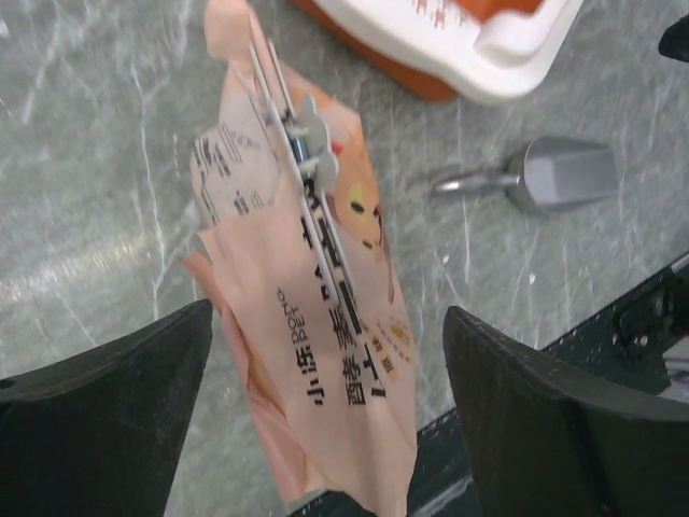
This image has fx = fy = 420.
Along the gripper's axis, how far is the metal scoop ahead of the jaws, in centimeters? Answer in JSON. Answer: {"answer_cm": 28}
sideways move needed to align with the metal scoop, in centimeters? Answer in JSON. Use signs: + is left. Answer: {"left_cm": -23}
